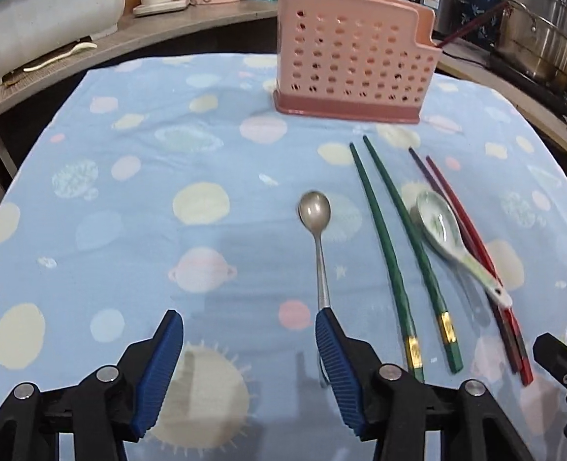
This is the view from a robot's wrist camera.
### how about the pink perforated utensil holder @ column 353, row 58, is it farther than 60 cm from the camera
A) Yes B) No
B

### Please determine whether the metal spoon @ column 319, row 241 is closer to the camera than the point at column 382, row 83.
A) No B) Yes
B

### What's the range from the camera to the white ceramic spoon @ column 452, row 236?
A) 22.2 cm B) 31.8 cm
A

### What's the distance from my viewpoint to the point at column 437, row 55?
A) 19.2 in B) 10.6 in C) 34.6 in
B

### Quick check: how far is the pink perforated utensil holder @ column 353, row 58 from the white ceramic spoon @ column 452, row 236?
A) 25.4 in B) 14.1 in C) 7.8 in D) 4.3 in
C

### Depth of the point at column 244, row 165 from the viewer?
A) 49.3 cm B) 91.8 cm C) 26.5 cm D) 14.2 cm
C

